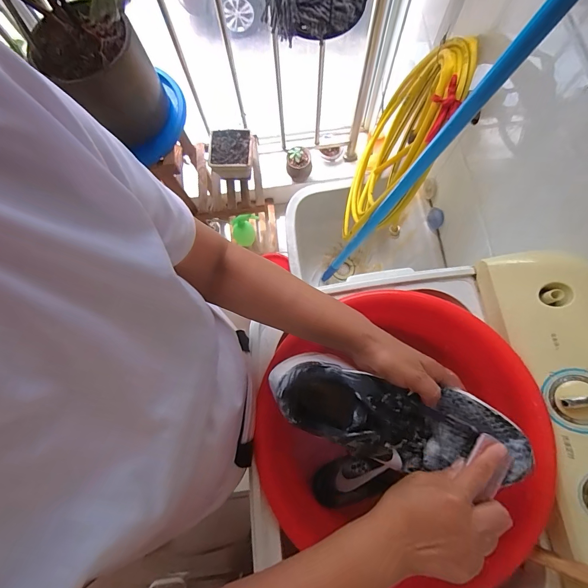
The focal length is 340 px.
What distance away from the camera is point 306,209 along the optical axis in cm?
110.6

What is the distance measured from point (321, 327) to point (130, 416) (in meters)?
0.22

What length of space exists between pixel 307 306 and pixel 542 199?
2.224ft

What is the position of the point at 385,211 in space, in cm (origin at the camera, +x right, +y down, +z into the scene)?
(20.7, -18.6, 76.2)

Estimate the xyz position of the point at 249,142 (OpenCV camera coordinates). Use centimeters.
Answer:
(-12.3, -42.2, 94.1)

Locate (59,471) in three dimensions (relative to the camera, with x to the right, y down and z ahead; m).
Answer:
(-0.138, 0.105, 0.200)

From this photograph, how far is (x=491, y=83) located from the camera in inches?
17.43

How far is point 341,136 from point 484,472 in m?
1.27

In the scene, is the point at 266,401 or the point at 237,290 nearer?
the point at 237,290

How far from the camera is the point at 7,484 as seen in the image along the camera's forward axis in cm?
17.8

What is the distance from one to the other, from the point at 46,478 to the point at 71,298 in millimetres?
103

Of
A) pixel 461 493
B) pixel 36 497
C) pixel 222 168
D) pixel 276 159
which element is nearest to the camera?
pixel 36 497

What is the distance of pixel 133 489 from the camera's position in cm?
23.2

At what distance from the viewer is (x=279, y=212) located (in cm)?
144.4

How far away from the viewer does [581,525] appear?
1.284 feet

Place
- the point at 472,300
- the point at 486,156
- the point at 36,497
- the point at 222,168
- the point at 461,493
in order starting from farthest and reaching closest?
the point at 222,168 > the point at 486,156 > the point at 472,300 > the point at 461,493 > the point at 36,497

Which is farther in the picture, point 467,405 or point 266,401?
point 266,401

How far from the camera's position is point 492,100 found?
26.07 inches

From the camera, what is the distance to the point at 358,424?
0.36 meters

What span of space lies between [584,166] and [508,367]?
1.682 feet

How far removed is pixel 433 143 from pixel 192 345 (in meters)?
0.52

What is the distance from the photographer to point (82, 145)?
209 millimetres
